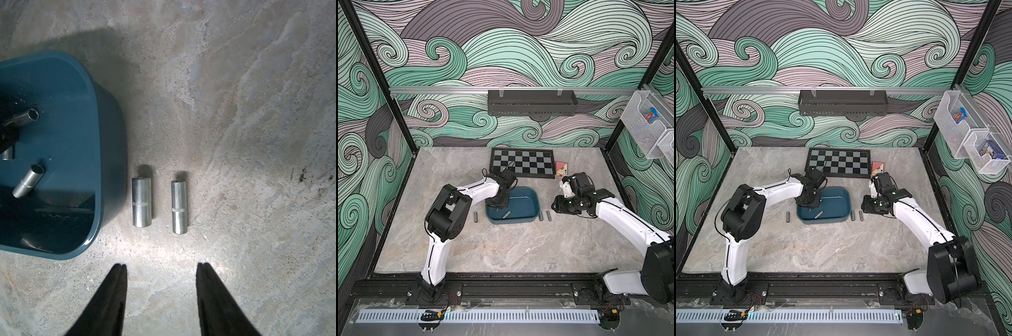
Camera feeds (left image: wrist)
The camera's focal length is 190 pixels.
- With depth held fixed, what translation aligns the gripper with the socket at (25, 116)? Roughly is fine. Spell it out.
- Left by sixteen centimetres; up by four centimetres.
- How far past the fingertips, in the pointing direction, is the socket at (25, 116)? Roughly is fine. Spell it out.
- Seventeen centimetres.
